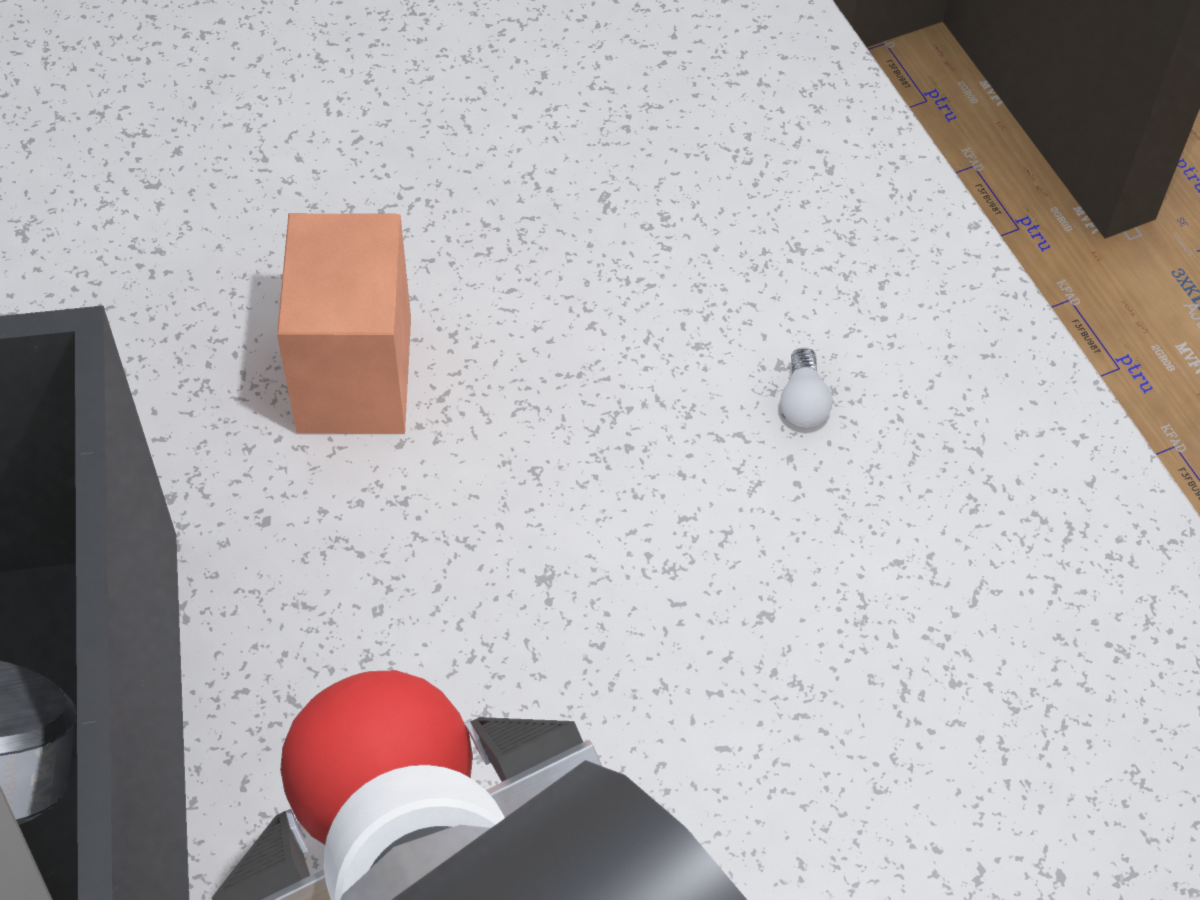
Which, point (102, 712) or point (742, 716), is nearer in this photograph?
point (102, 712)

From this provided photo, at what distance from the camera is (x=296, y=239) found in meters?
0.88

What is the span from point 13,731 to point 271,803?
0.16m

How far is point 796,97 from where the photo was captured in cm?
103.6

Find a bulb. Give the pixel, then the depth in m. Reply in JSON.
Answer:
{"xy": [805, 391], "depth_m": 0.911}

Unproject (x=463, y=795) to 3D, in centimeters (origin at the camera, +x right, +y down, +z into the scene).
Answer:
(-4.1, 10.4, 60.9)

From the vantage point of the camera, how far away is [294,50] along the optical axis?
1047mm

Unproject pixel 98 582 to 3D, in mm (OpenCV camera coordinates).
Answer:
(-170, 45, 686)

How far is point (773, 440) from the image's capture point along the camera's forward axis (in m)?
0.92

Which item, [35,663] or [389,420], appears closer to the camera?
[35,663]

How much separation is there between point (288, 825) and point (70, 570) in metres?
0.24

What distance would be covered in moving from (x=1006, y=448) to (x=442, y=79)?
0.35 metres

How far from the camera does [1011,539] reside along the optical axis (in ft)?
2.95

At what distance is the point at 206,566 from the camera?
2.899 ft

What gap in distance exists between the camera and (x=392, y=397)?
896 millimetres

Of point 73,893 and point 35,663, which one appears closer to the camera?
point 73,893

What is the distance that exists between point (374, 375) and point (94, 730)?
264 millimetres

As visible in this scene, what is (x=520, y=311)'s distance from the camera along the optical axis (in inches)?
37.81
